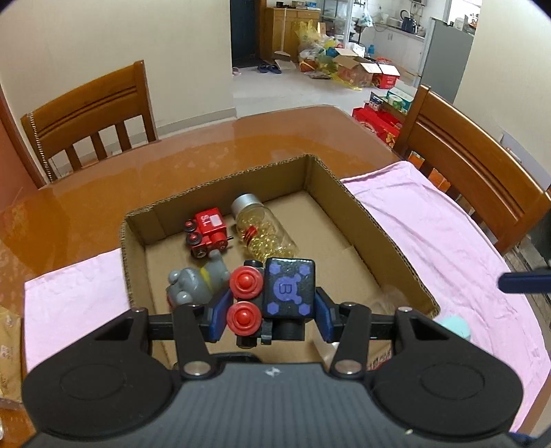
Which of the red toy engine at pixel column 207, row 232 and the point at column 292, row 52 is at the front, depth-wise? The red toy engine at pixel column 207, row 232 is closest.
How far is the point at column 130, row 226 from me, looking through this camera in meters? It's 0.3 metres away.
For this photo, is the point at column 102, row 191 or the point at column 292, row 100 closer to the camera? The nearer one is the point at column 102, row 191.
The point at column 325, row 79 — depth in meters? 2.8 metres or so.
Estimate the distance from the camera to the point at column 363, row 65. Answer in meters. Depth: 2.4 metres.
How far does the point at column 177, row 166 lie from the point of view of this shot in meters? Roughly 0.4 metres.
